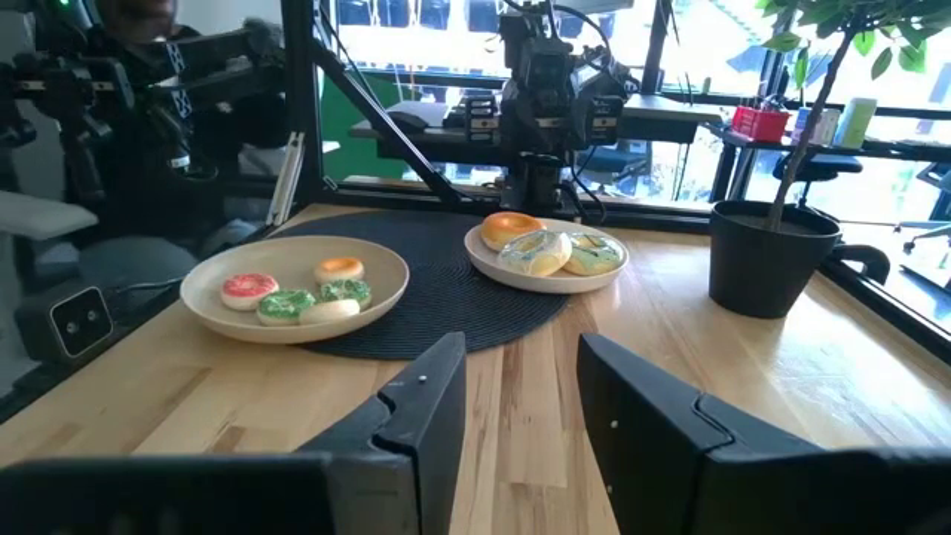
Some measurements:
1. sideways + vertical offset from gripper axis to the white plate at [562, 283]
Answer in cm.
Move the gripper 7.0 centimetres right and 13.2 centimetres down.
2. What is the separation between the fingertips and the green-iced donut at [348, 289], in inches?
Looks like 14.2 inches.
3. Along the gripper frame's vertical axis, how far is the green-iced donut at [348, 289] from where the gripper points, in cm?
It's 11.7 centimetres down in the gripper's frame.
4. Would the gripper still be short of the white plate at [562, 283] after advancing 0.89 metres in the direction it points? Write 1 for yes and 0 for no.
0
